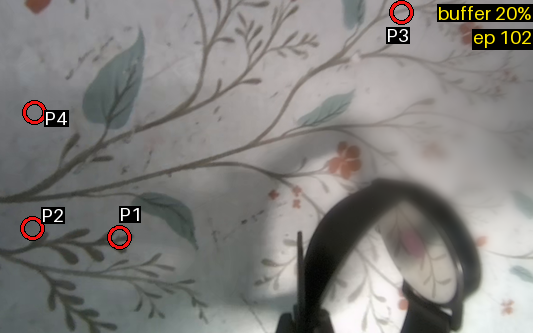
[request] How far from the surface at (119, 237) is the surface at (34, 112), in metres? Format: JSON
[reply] {"value_m": 0.043}
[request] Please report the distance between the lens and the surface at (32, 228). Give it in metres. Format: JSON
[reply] {"value_m": 0.102}
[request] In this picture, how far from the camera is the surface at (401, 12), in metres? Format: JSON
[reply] {"value_m": 0.125}
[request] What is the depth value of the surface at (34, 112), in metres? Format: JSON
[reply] {"value_m": 0.099}
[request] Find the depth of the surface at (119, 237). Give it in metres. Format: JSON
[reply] {"value_m": 0.108}
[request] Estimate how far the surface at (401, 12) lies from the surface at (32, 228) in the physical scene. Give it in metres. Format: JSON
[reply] {"value_m": 0.155}
